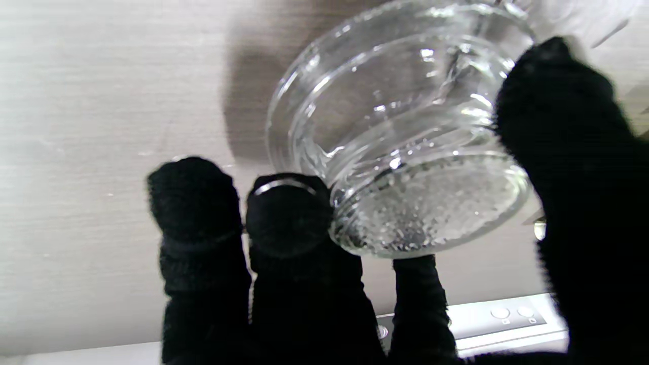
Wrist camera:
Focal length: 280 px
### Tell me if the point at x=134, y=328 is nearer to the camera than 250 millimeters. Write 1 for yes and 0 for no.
0

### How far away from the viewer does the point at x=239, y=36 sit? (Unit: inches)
Around 3.1 inches.

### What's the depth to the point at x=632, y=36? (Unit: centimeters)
Somewhere near 9.5 centimeters.

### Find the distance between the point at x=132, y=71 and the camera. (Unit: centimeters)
Looks like 8.4 centimeters.

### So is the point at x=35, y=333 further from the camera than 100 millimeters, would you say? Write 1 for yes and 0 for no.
1

